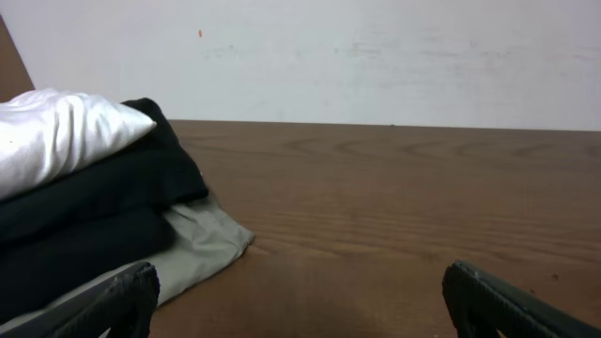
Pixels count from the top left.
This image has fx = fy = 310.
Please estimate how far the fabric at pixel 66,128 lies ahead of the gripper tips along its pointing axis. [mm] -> 150
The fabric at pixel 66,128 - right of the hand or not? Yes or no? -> No
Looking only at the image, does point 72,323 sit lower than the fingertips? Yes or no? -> Yes
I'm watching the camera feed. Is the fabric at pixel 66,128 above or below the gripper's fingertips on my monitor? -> Above
